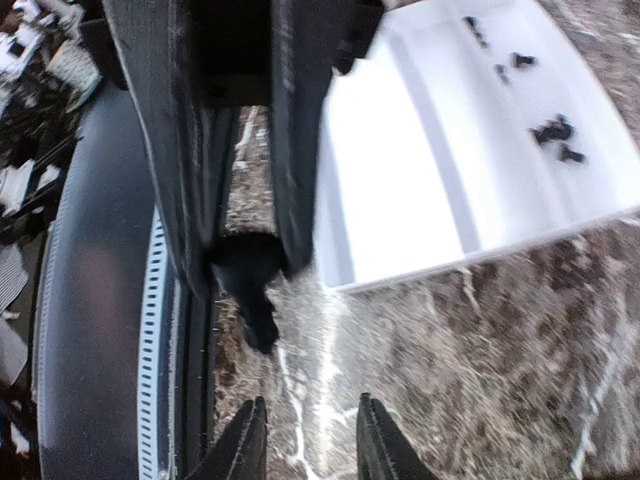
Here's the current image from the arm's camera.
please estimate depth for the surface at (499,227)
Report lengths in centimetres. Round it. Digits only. 24
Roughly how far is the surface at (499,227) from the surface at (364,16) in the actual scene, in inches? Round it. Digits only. 8
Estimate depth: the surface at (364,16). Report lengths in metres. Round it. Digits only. 0.11
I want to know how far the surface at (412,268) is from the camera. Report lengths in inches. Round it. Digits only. 10
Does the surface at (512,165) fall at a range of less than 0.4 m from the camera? Yes.
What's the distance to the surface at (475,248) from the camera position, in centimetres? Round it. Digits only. 24
